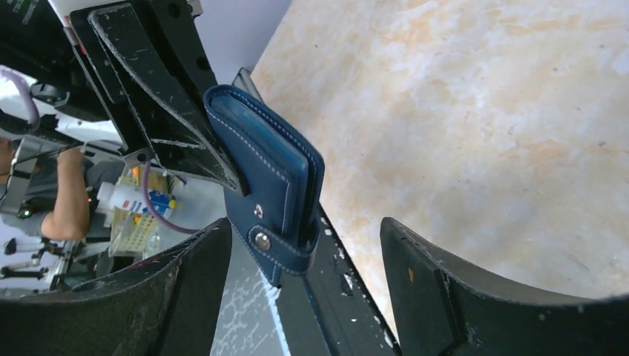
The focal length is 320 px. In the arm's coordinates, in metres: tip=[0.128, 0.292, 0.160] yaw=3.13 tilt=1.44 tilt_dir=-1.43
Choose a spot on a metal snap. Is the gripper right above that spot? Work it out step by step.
Metal snap: at (262, 241)
Going straight down, the gripper lands at: (306, 224)
Error right in the picture ~ -0.029 m
Error up in the picture ~ -0.002 m
Picture right, in the arm's axes = (cos(yaw), sin(yaw)) = (cos(3.13), sin(3.13)) = (-1.000, 0.012)
Picture up, in the arm's axes = (-sin(yaw), cos(yaw)) = (-0.012, -1.000)
Move = error right * picture right + error up * picture up = -0.029 * (-1.000, 0.012) + (-0.002) * (-0.012, -1.000) = (0.029, 0.002) m
Target = tip + move = (0.128, 0.292) + (0.029, 0.002) = (0.157, 0.294) m
Length of the move = sqrt(0.029**2 + 0.002**2) = 0.029 m
Lined up (within 0.02 m)? 0.029 >= 0.02, so no
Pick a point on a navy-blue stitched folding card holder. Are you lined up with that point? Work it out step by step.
Navy-blue stitched folding card holder: at (271, 215)
Going straight down, the gripper lands at: (306, 224)
Error right in the picture ~ -0.018 m
Error up in the picture ~ 0.008 m
Picture right, in the arm's axes = (cos(yaw), sin(yaw)) = (cos(3.13), sin(3.13)) = (-1.000, 0.012)
Picture up, in the arm's axes = (-sin(yaw), cos(yaw)) = (-0.012, -1.000)
Move = error right * picture right + error up * picture up = -0.018 * (-1.000, 0.012) + 0.008 * (-0.012, -1.000) = (0.018, -0.008) m
Target = tip + move = (0.128, 0.292) + (0.018, -0.008) = (0.146, 0.284) m
Length of the move = sqrt(0.018**2 + (-0.008)**2) = 0.01970 m
Lined up (within 0.02 m)? 0.01970 < 0.02, so yes
